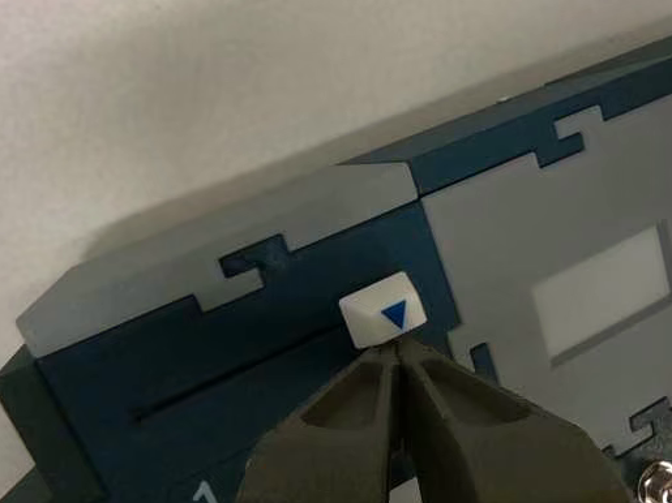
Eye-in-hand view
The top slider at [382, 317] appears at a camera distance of 5.2 inches.
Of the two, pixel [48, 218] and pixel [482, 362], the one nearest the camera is pixel [482, 362].
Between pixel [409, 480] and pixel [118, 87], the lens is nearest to pixel [409, 480].
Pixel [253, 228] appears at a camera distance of 5.4 inches.
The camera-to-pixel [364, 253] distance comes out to 5.7 inches.
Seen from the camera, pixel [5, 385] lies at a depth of 5.0 inches.
